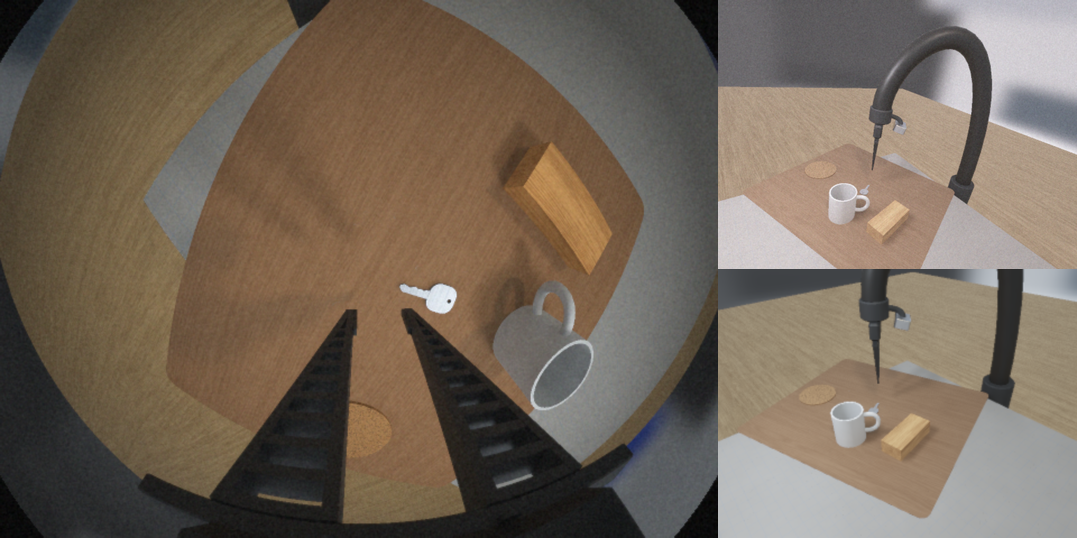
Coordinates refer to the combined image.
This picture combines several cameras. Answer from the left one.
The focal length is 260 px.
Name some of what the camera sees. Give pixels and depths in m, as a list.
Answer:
- block [560, 206]: 0.160 m
- mug [538, 344]: 0.162 m
- coaster [366, 429]: 0.249 m
- key [435, 296]: 0.210 m

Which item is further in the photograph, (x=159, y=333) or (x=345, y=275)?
(x=159, y=333)

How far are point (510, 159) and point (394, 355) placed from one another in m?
0.206

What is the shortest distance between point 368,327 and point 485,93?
234 mm

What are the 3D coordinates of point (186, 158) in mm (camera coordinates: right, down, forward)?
(-160, -103, 187)

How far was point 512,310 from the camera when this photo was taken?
0.707 feet

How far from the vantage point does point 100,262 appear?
1.016 metres

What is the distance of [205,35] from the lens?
725 millimetres

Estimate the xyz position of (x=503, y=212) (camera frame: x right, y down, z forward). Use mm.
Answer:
(124, -49, 194)

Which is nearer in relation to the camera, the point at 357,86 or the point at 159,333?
the point at 357,86

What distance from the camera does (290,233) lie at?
0.203m

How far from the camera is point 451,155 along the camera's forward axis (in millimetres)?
185

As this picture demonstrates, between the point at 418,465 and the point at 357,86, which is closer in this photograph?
the point at 357,86

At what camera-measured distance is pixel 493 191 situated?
0.624ft

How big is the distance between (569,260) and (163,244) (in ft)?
4.567

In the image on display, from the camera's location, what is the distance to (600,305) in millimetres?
214

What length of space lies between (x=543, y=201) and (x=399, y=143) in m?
0.122

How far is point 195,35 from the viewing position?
0.719m
